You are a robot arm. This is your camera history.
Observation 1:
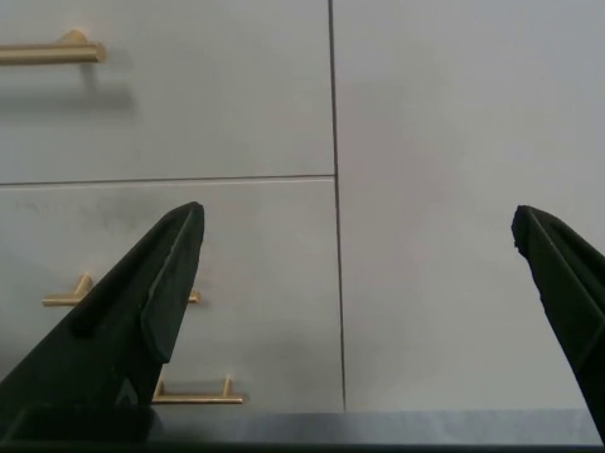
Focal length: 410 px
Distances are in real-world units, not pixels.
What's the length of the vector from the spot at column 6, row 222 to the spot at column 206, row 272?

roughly 0.166 m

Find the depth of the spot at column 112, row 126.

roughly 0.289 m

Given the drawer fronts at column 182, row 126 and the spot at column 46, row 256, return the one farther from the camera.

the spot at column 46, row 256

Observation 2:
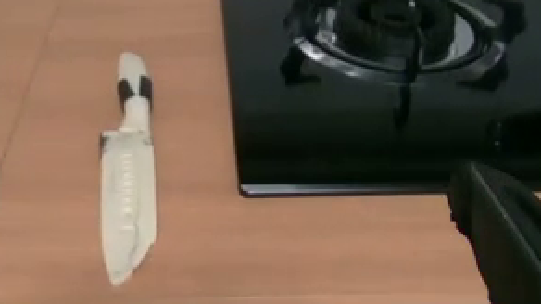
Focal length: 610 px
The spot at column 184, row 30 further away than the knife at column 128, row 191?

yes

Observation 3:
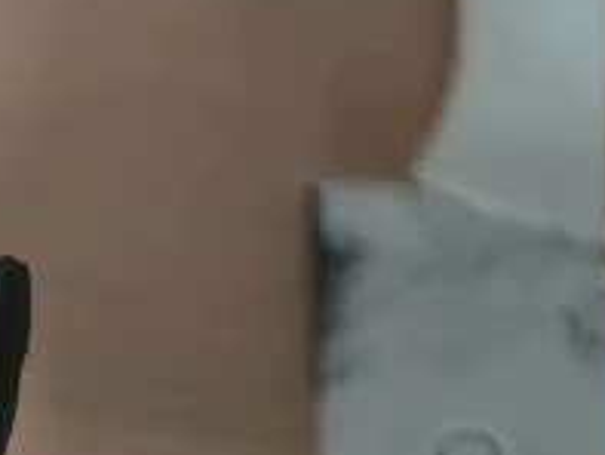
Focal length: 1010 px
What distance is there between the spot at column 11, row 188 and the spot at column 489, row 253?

roughly 0.074 m

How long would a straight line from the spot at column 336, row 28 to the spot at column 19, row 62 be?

roughly 0.050 m

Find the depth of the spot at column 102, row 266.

roughly 0.154 m

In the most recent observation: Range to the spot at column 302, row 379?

roughly 0.151 m

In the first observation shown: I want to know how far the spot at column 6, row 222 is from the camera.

roughly 0.357 m

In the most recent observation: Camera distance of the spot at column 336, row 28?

roughly 0.161 m

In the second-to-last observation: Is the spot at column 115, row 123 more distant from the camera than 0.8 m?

no

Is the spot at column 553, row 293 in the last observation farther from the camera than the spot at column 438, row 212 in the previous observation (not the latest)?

no

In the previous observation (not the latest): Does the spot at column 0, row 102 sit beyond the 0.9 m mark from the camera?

no

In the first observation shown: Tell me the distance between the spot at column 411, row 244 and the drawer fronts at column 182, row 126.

roughly 0.214 m

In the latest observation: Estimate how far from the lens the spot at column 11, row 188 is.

roughly 0.157 m

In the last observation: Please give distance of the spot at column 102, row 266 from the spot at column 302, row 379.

roughly 0.035 m

